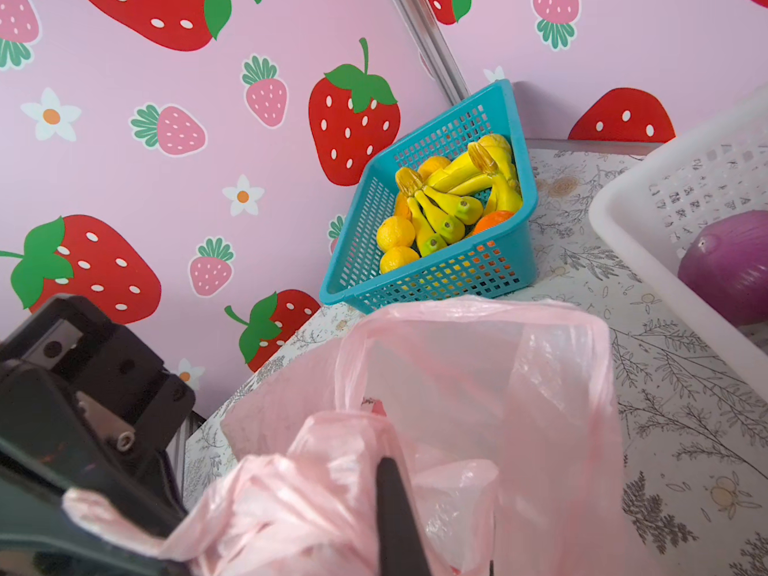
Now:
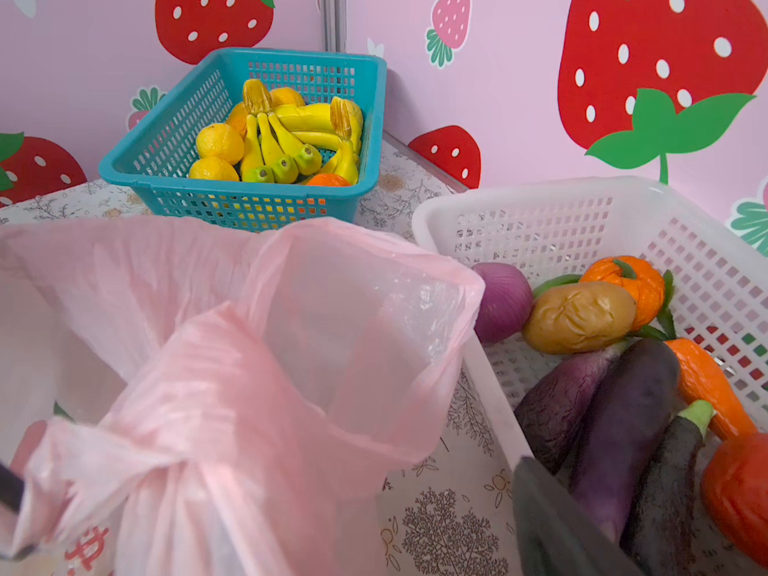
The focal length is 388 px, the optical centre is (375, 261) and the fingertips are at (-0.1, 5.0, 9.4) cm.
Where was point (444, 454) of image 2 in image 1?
[763, 484]
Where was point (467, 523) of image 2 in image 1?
out of view
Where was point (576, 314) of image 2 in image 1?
out of view
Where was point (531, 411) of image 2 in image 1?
out of view
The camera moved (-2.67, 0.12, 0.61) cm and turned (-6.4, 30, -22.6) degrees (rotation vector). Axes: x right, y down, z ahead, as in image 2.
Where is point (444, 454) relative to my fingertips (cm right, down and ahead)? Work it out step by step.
Same point in image 1: (763, 484)
Lens distortion: small, but non-square pixels can throw off triangulation
Estimated depth ~ 29.8 cm
Right of the camera ~ 5.3 cm
Down from the camera ~ 13.9 cm
Offset = (right, down, depth) - fingertips = (5.3, 13.9, 29.8) - (-0.1, 5.0, 9.4) = (5.4, 8.9, 20.4) cm
Between the fingers? no
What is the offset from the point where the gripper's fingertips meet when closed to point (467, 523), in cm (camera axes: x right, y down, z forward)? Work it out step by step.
Same point in image 1: out of view, so can't triangulate
Estimated depth ~ 26.7 cm
Right of the camera ~ 6.3 cm
Down from the camera ~ 16.9 cm
Offset = (right, down, depth) - fingertips = (6.3, 16.9, 26.7) - (-0.1, 5.0, 9.4) = (6.4, 11.9, 17.3) cm
Between the fingers? no
